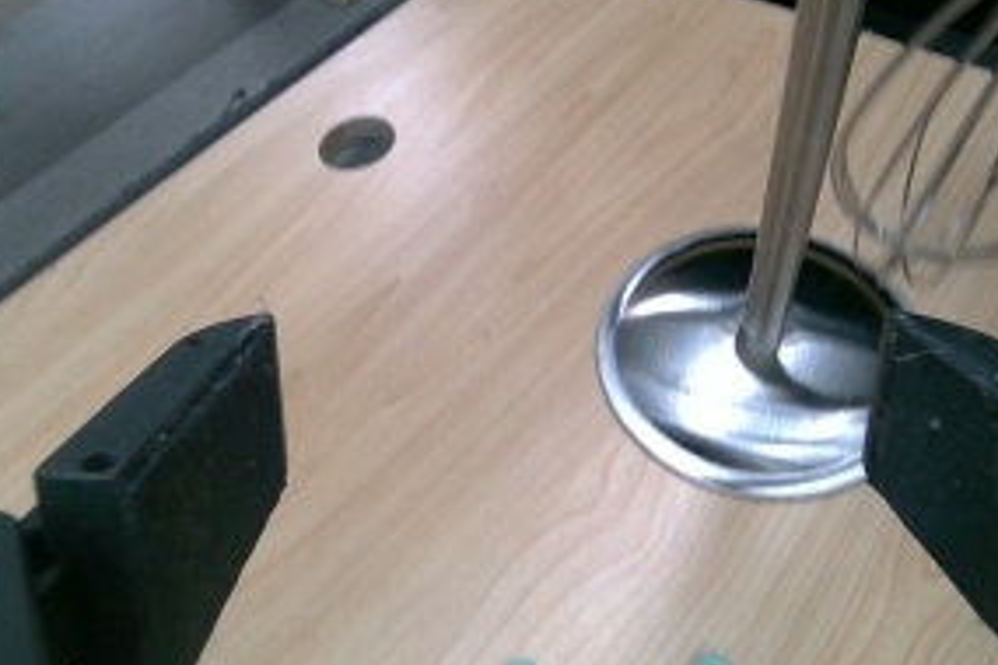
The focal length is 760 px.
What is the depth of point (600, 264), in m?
0.393
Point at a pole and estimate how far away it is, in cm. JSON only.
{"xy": [810, 117], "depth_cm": 23.1}
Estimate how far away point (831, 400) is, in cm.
32.4
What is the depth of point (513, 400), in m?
0.355
